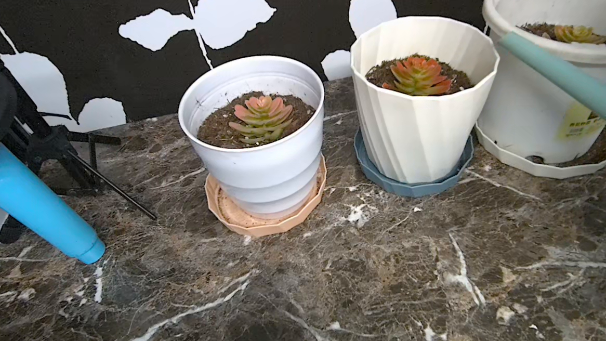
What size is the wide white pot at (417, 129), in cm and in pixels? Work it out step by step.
Real size ≈ 16.4 cm
Edges: (422, 17), (433, 180)
Apparent size = √((433 − 422)² + (180 − 17)²) = 163 px
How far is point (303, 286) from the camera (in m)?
0.326
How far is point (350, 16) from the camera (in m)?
0.512
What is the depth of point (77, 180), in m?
0.390
